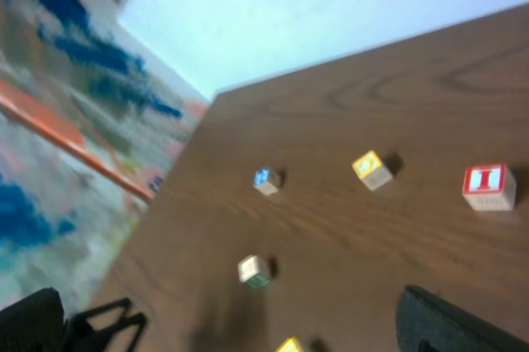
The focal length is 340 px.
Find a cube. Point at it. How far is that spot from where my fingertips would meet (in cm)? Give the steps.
Where the fingertips would meet: pixel (223, 314), depth: about 9.5 cm
Cube: pixel (489, 185), depth: about 29.2 cm
Forward = object depth - fingertip depth = 29.2 - 9.5 = 19.7 cm
Right of the fingertips: about 22.8 cm
Down from the fingertips: about -3.8 cm
Total distance = sqrt(forward^2 + right^2 + down^2) = sqrt(19.7^2 + 22.8^2 + (-3.8)^2) = 30.4 cm
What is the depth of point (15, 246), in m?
0.858
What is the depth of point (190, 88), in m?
1.139
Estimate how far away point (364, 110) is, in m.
0.504
